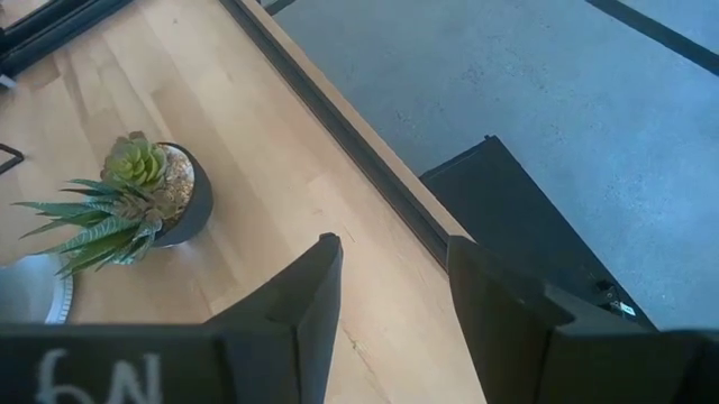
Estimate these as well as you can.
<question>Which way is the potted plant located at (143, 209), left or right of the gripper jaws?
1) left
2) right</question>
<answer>1)</answer>
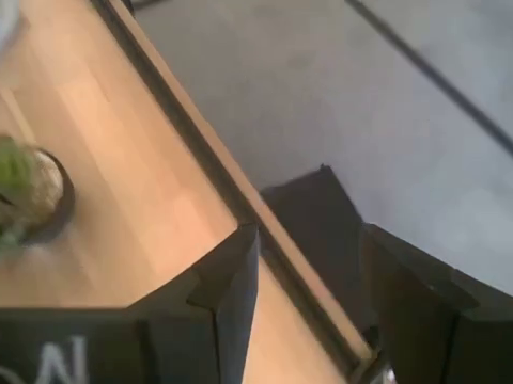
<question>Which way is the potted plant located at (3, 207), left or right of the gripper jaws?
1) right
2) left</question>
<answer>2)</answer>
